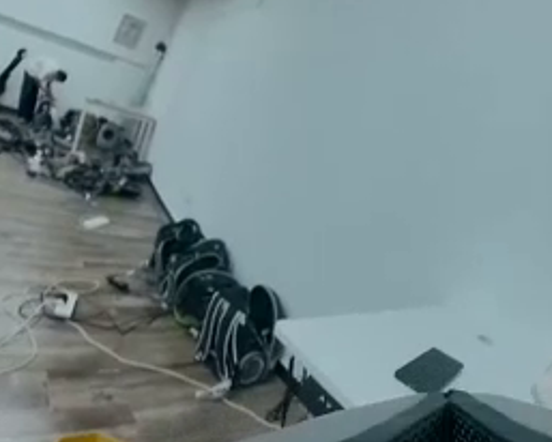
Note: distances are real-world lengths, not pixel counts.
Input: Based on this photo, what's the distance between the spot at (402, 99) and the spot at (194, 89)? Answer in a sentence.
Output: Taking depth into account, the spot at (402, 99) and the spot at (194, 89) are 2.58 m apart.
Input: Based on this photo, what's the distance between the spot at (503, 219) and the spot at (383, 28)? Answer in a sentence.
Output: Taking depth into account, the spot at (503, 219) and the spot at (383, 28) are 1.03 m apart.
Input: Based on this photo, what's the distance between the spot at (301, 209) and the spot at (346, 267)? Answer in a sentence.
Output: Taking depth into account, the spot at (301, 209) and the spot at (346, 267) are 0.40 m apart.
Input: Estimate how far from the lens the spot at (194, 89) is. Answer in a sentence.
Output: The distance between the lens and the spot at (194, 89) is 3.24 m.
Input: In this picture, how far from the camera is the spot at (346, 267)? Answer in a sentence.
Output: The distance between the lens and the spot at (346, 267) is 1.30 m.
Input: Give the depth of the spot at (402, 99) relative to the camera. Answer in a sentence.
Output: Seen from the camera, the spot at (402, 99) lies at a depth of 1.14 m.
Input: Tell me the depth offset from the spot at (538, 192) to the spot at (301, 209). Answer in a sentence.
Output: Relative to the camera, the spot at (301, 209) is deeper than the spot at (538, 192) by 0.89 m.
Input: What depth would a depth sensor at the camera report for the spot at (503, 219)? Answer in a sentence.
Output: From where the picture was taken, the spot at (503, 219) is about 0.77 m away.
